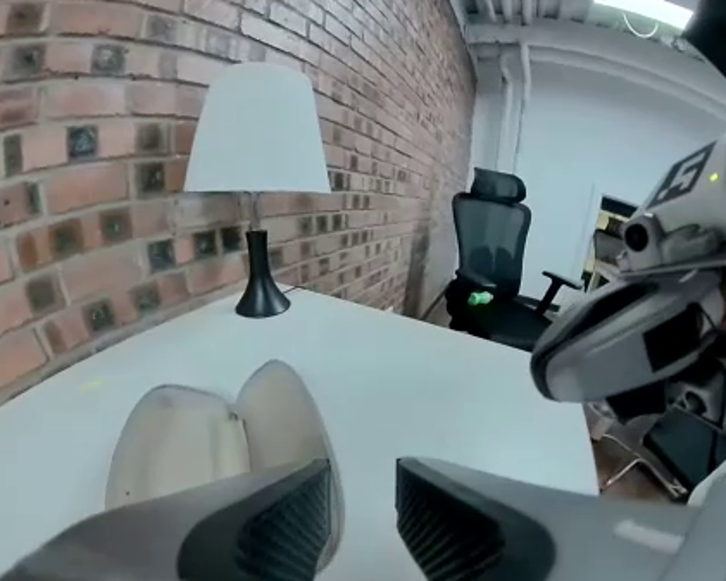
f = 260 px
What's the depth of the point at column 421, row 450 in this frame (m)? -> ~0.200 meters
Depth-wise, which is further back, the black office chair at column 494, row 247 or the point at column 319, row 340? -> the black office chair at column 494, row 247
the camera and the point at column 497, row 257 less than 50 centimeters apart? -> no
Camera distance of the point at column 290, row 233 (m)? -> ~0.610 meters
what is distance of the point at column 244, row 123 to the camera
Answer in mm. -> ~282 millimeters
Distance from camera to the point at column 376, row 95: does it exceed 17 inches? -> yes
